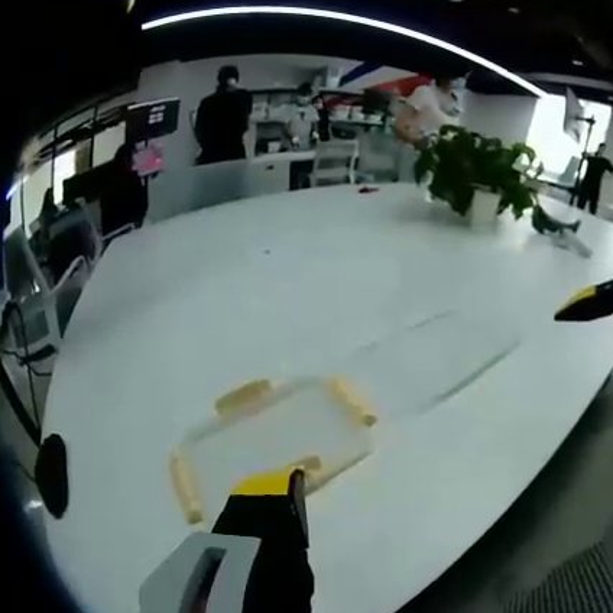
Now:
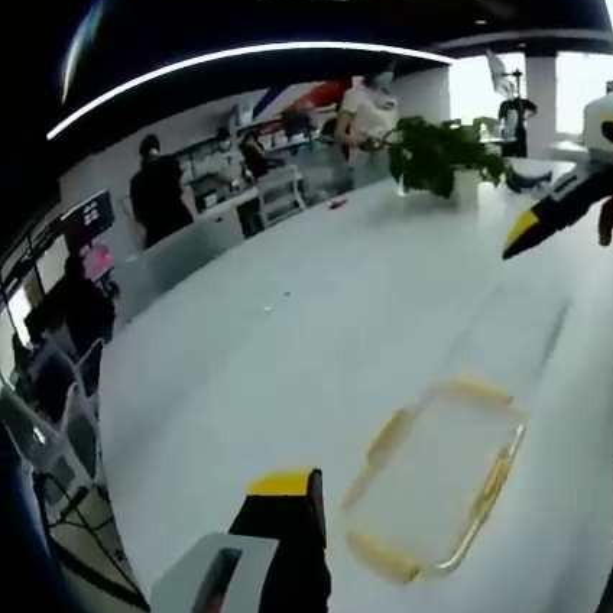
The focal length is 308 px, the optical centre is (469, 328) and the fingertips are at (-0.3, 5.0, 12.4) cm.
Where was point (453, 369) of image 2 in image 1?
[340, 370]
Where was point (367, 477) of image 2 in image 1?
[216, 426]
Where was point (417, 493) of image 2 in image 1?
[238, 459]
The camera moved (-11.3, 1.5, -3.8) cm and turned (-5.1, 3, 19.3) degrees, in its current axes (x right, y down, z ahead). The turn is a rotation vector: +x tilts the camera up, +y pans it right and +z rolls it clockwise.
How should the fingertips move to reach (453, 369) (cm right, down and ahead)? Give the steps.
In image 1: (340, 370)
Lens distortion: small
Corrected for the turn = (340, 370) rotated by (5.1, -3, -19.3) degrees = (340, 387)
Disparity in x = 340 − 453 = -113 px
Pixels from centre = 340 − 469 = -129 px
Depth = (focal length × move right − pixels from centre × move ahead) ÷ disparity = (308 × (-11.3) − (-129) × (-3.8)) ÷ (-113) = (-3480.4 − 490.2) ÷ (-113) = -3970.6 ÷ (-113) = 35.1 cm
Right of the camera = (x − centre x) × depth ÷ focal length = (453 − 469) × 35.1 ÷ 308 = -1.8 cm
Down from the camera = (y − centre y) × depth ÷ focal length = (369 − 328) × 35.1 ÷ 308 = 4.7 cm
From the fingertips = (right, down, depth) − fingertips = (-1.8, 4.7, 35.1) − (-0.3, 5.0, 12.4) = (-1.5, -0.3, 22.7) cm
Would closing now pinch that exact spot? no
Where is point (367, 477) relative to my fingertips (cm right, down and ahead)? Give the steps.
In image 1: (216, 426)
Lens distortion: too large to triangulate
Depth by eye ≈ 23.9 cm
Right of the camera ≈ -9.0 cm
Down from the camera ≈ 13.2 cm
From the fingertips = (right, down, depth) − fingertips = (-9.0, 13.2, 23.9) − (-0.3, 5.0, 12.4) = (-8.7, 8.2, 11.5) cm
Would closing now pinch that exact spot? no
